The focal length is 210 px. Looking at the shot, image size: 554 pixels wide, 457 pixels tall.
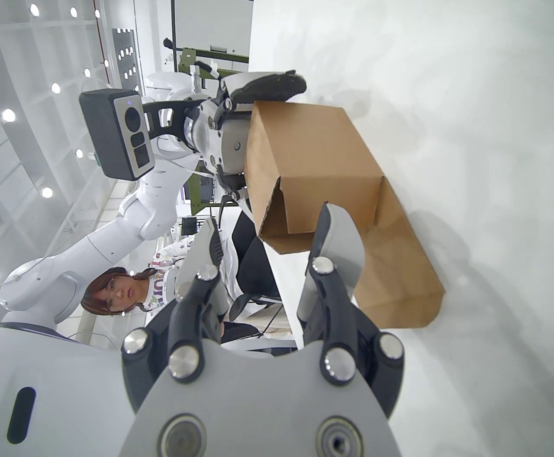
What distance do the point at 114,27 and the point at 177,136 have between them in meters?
7.729

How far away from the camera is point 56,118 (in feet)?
13.229

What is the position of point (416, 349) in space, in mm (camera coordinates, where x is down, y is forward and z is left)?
(86, 125, -95)

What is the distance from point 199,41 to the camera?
122.3 centimetres

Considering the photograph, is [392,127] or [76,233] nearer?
[392,127]

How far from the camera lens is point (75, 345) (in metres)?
0.338

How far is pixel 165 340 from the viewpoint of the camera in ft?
0.218

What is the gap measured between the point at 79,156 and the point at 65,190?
0.968 metres

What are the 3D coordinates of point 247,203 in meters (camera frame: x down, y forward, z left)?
(-0.015, 0.214, 0.024)

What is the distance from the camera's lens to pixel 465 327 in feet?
0.313

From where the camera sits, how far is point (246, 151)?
0.191 meters

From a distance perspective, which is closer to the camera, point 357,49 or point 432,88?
point 432,88

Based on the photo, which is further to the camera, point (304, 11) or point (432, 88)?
point (304, 11)

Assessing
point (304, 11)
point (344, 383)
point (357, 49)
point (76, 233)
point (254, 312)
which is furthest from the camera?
point (76, 233)

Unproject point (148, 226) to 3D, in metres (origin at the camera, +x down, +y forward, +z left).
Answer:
(0.019, 0.478, 0.284)

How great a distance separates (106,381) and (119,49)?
7.767 meters

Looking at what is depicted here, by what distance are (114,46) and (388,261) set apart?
795.1 centimetres

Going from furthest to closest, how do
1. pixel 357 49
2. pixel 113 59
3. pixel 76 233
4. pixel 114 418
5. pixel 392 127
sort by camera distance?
pixel 113 59 → pixel 76 233 → pixel 114 418 → pixel 357 49 → pixel 392 127

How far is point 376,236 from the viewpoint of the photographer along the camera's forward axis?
151 millimetres

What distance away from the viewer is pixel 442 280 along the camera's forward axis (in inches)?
4.20

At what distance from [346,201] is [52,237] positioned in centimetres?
590.0

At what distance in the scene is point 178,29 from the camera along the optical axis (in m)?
1.169

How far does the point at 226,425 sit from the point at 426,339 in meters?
0.131
